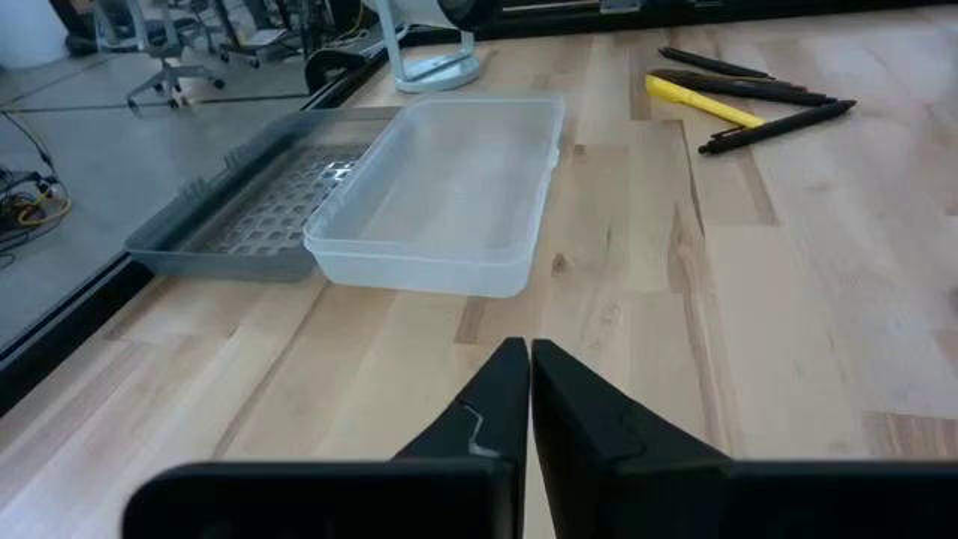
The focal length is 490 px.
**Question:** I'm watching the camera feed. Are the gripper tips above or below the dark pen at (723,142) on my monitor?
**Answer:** Below

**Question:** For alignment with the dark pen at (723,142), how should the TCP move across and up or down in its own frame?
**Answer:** 13.3 cm right, then 3.1 cm up

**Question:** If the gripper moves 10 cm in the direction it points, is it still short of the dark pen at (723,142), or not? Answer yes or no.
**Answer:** Yes

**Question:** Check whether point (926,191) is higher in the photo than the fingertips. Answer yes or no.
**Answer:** Yes

